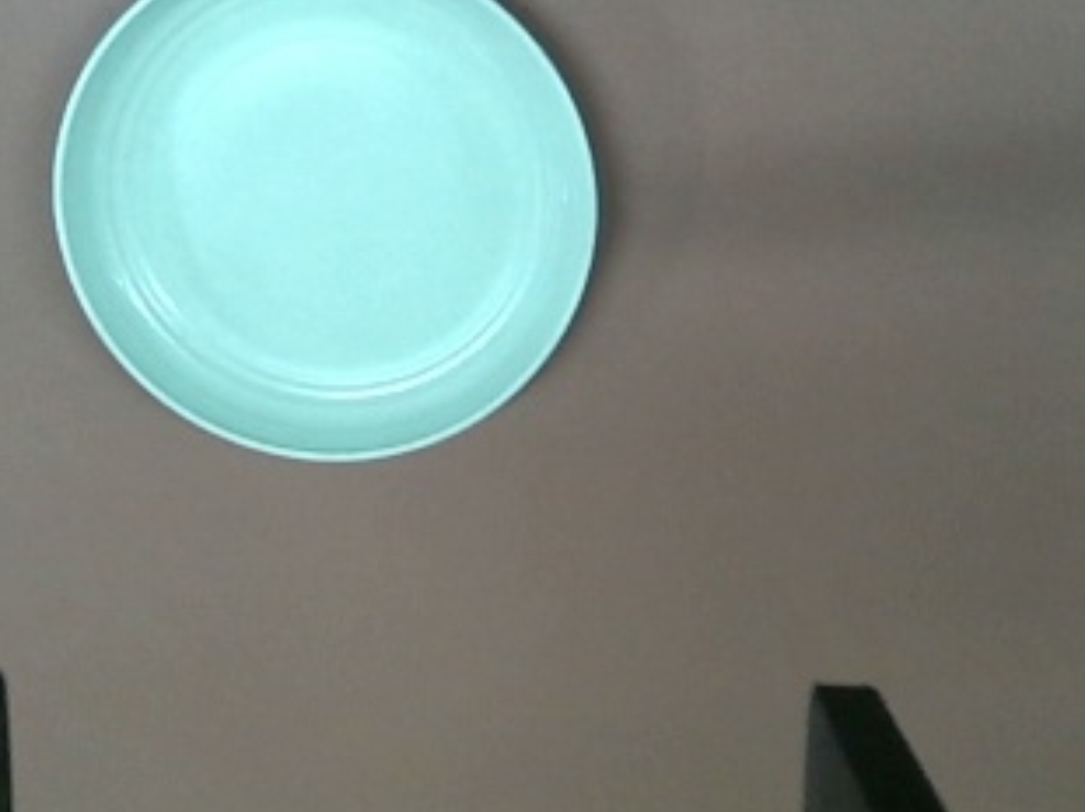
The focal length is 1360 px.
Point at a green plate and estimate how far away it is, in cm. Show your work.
Position in the image: (327, 173)
Opposite edges: (133, 7), (516, 390)
Span in the image = √((516 - 133)² + (390 - 7)²) = 542 px
Real span ≈ 19.9 cm
Distance from the camera = focal length × real span / span in the image = 1360 × 19.9 / 542 = 49.9 cm
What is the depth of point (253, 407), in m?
0.533
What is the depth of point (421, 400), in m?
0.530
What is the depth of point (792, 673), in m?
0.582
